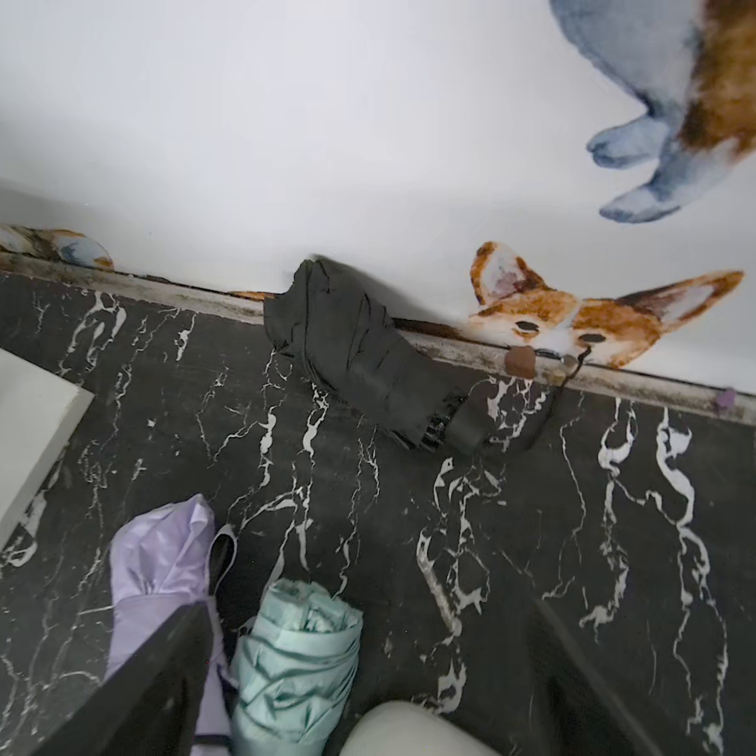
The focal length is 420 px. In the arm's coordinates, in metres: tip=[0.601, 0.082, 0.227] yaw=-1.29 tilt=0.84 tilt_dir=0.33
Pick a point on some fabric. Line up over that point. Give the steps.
Fabric: at (296, 657)
Where the gripper would land: (389, 581)
Offset right in the picture ≈ -0.050 m
Offset up in the picture ≈ -0.034 m
Picture right, in the arm's axes = (cos(yaw), sin(yaw)) = (cos(-1.29), sin(-1.29)) = (0.277, -0.961)
Picture up, in the arm's axes = (-sin(yaw), cos(yaw)) = (0.961, 0.277)
Move = offset right × picture right + offset up × picture up = -0.050 × (0.277, -0.961) + (-0.034) × (0.961, 0.277) = (-0.047, 0.039) m
New position = tip + move = (0.601, 0.082) + (-0.047, 0.039) = (0.554, 0.121) m
Length of the move = √((-0.047)² + 0.039²) = 0.061 m
Lined up to begin with (within 0.02 m)? 0.061 ≥ 0.02, so no
